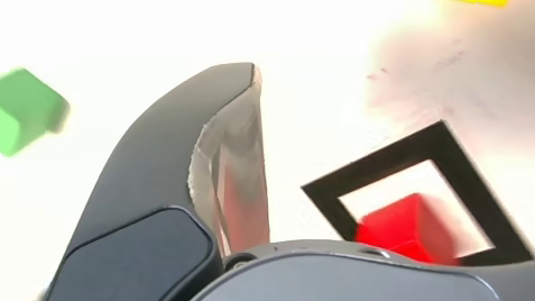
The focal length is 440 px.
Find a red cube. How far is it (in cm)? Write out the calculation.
Location: (406, 228)
Opposite edges: (372, 212), (452, 238)
Apparent size = sqrt((452 - 372)^2 + (238 - 212)^2) = 84 px
Real size ≈ 4.8 cm
Depth = focal length * real size / apparent size = 440 * 4.8 / 84 = 25.1 cm
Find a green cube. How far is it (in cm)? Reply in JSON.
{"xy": [15, 108], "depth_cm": 28.7}
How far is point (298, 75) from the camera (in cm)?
24.8
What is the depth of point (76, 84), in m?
0.305
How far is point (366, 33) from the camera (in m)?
0.224
